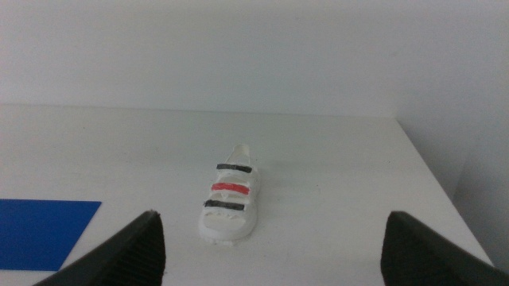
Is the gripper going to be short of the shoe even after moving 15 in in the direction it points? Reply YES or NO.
NO
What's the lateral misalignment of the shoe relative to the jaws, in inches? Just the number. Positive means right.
-1.3
